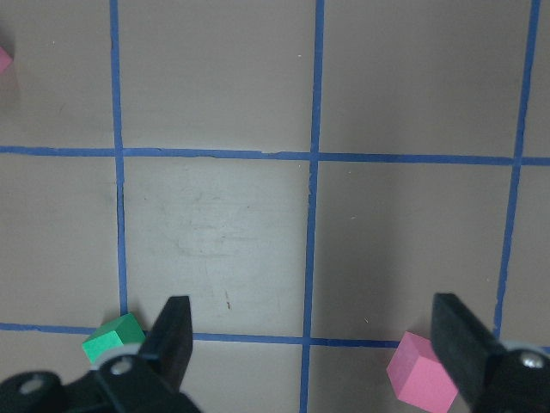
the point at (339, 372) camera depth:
52.7 centimeters
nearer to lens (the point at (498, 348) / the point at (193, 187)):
The point at (498, 348)
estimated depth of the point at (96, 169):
49.5 centimeters
